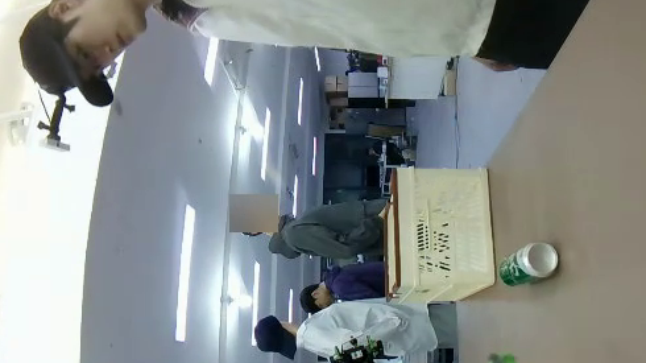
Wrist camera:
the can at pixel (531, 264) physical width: 2 inches
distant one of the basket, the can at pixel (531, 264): The basket
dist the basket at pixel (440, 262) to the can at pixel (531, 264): 13 inches
